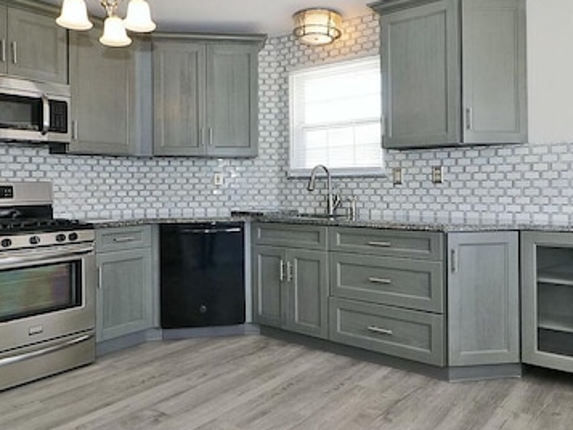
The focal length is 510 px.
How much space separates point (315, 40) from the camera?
387 centimetres

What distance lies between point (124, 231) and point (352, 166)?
1.84 meters

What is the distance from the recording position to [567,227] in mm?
2951

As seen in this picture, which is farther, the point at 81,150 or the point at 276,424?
the point at 81,150

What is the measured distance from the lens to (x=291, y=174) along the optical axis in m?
4.45

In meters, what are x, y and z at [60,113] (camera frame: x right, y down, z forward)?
(-1.59, -0.72, 3.53)

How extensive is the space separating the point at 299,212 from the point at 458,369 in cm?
183

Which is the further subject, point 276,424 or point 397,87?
point 397,87

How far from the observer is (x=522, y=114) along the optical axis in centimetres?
328

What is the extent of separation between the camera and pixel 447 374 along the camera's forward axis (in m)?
3.11

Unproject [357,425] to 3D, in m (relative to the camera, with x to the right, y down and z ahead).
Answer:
(0.34, 1.00, 2.52)

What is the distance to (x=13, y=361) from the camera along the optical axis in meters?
2.99

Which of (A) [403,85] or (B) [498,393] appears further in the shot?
(A) [403,85]

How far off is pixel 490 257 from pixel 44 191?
3066mm

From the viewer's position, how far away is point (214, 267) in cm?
394

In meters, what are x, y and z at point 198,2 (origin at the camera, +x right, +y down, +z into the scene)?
(-0.65, -1.57, 3.64)

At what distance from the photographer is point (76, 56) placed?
365 centimetres

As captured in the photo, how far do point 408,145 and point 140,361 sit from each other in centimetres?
233

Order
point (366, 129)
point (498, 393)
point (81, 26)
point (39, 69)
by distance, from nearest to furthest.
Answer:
1. point (81, 26)
2. point (498, 393)
3. point (39, 69)
4. point (366, 129)

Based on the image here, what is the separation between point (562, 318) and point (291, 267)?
1766 mm

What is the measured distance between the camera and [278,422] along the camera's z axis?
256 centimetres

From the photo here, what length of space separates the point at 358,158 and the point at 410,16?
116cm

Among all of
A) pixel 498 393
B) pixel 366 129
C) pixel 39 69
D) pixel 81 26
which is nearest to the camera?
pixel 81 26
